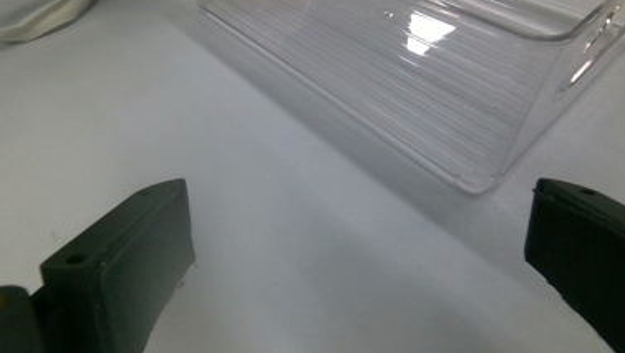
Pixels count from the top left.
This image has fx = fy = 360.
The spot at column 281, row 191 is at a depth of 167 mm.
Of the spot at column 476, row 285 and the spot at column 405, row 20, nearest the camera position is the spot at column 476, row 285.
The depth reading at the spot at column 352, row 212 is 155 mm.
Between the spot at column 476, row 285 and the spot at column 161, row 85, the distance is 206 mm.
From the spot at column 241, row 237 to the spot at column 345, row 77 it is 110 mm.
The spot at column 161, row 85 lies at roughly 227 mm from the camera.
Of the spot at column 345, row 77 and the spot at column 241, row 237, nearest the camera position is the spot at column 241, row 237.
